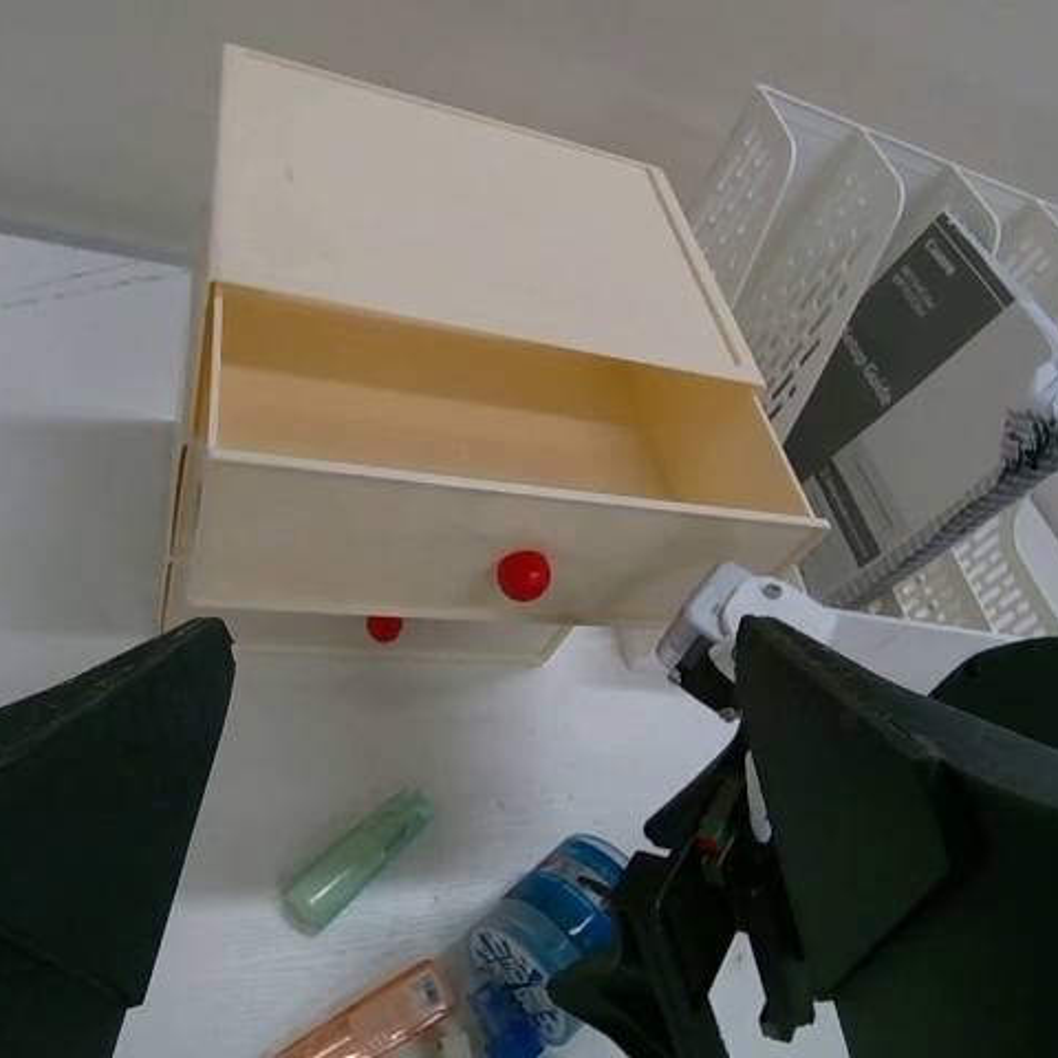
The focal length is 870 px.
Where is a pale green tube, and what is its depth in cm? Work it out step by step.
Position in the image: (331, 882)
Opposite edges: (293, 917), (419, 794)
Size in the image = sqrt((419 - 293)**2 + (917 - 794)**2) = 176 px
Real size ~ 8.5 cm
Depth = focal length * real size / size in the image = 870 * 8.5 / 176 = 42.0 cm
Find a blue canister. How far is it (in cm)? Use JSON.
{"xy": [552, 920], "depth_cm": 37.8}
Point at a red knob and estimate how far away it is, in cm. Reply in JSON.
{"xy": [521, 574], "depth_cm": 30.1}
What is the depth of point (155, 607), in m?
0.464
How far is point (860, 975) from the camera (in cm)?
9.5
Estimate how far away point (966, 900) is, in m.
0.072
